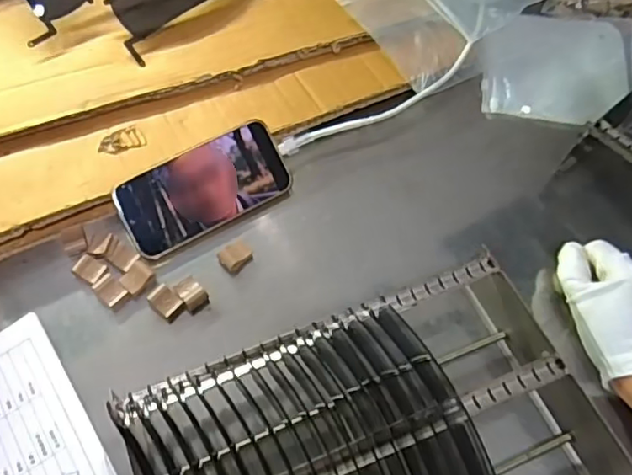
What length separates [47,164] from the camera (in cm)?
53.2

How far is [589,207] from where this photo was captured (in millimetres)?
809

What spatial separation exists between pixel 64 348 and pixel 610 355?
432 millimetres

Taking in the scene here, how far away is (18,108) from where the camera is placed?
0.55 metres

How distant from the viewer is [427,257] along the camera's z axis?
54.9cm

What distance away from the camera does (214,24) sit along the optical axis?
24.54 inches

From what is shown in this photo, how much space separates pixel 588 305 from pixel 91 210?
0.43 meters

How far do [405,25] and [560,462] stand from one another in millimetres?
446

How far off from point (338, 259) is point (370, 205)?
0.07 metres

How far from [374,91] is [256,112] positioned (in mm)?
128

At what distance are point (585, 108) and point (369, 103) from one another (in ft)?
0.75

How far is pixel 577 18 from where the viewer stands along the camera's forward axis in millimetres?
695

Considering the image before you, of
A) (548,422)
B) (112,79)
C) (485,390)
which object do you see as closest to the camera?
(485,390)

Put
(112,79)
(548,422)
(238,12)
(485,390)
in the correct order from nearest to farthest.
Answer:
1. (485,390)
2. (548,422)
3. (112,79)
4. (238,12)

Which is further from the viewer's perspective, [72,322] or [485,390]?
[72,322]

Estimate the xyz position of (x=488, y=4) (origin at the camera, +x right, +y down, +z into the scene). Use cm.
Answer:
(19.5, -26.5, 68.0)

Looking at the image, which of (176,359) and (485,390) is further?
(176,359)

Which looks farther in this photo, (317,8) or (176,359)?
(317,8)

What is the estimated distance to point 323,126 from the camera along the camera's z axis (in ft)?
1.95

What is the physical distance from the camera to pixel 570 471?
0.47m

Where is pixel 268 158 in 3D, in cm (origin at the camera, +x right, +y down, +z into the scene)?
(-4.5, -7.5, 55.8)

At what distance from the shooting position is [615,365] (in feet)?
1.55

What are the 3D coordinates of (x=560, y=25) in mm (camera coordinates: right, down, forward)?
(278, -243, 693)
